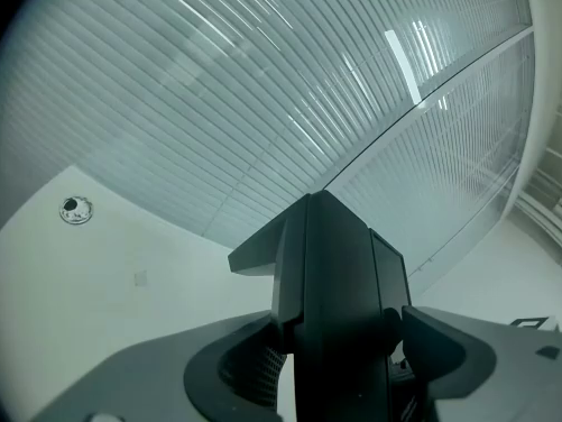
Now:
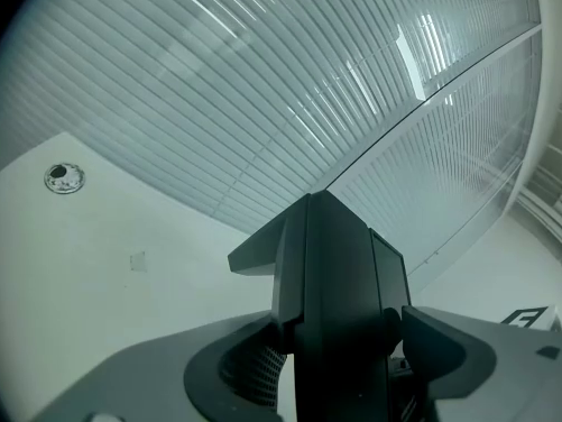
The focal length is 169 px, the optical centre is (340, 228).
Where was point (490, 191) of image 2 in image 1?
[488, 194]
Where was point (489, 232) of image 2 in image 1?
[487, 237]
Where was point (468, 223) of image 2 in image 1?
[462, 230]
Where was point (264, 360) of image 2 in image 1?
on the gripper
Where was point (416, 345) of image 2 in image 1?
on the gripper
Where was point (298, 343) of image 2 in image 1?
on the gripper
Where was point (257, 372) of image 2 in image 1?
on the gripper
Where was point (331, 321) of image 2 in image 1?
on the gripper
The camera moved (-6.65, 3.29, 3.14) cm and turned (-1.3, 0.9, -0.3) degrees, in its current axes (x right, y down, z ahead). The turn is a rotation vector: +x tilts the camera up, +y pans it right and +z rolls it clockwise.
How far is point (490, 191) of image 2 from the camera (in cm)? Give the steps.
In image 1: (488, 194)
Lens distortion: too large to triangulate
Depth ≈ 100.3 cm
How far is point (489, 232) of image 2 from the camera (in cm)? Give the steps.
In image 1: (487, 237)
Lens distortion: too large to triangulate
Depth ≈ 183.2 cm
